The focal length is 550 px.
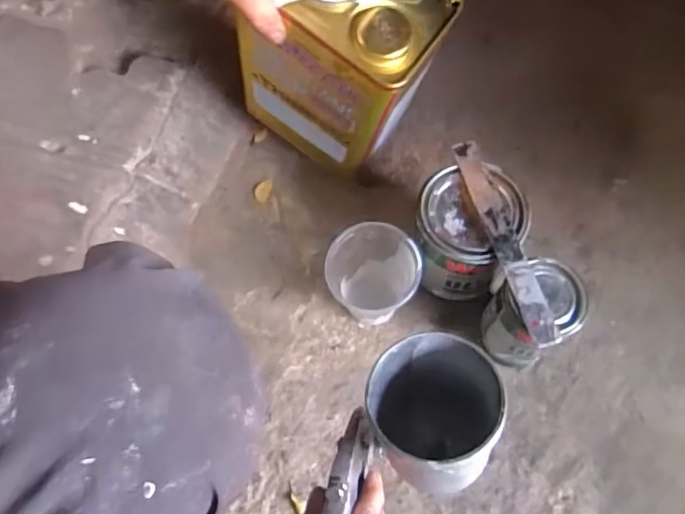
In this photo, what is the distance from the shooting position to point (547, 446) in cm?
54.7

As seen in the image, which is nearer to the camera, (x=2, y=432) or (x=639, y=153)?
(x=2, y=432)

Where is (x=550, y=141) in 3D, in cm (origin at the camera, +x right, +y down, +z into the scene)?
(25.4, -14.0, 66.8)

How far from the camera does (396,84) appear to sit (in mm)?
415

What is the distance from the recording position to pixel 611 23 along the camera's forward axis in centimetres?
73.7

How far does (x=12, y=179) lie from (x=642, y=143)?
0.746 meters

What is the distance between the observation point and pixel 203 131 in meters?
0.689

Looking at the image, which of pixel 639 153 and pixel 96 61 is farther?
pixel 96 61

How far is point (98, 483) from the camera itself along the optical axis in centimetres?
17.4

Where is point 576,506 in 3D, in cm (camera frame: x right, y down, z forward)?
(22.4, 23.9, 52.6)

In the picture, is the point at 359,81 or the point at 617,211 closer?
the point at 359,81

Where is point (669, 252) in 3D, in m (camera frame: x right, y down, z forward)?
(0.366, -0.005, 0.614)

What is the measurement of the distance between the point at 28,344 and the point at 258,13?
0.983 ft

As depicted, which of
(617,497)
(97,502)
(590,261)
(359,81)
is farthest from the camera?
(590,261)

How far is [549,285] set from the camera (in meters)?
0.478

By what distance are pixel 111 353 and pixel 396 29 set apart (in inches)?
13.05

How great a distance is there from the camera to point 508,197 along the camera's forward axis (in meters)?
0.508

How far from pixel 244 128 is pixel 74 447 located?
571 mm

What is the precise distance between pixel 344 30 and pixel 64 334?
0.325 metres

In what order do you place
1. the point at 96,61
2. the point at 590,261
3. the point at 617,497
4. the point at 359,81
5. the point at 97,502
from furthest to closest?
the point at 96,61, the point at 590,261, the point at 617,497, the point at 359,81, the point at 97,502

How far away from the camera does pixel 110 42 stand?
73.2 cm

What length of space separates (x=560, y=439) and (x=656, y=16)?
1.851 ft

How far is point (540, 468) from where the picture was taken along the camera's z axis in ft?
1.771
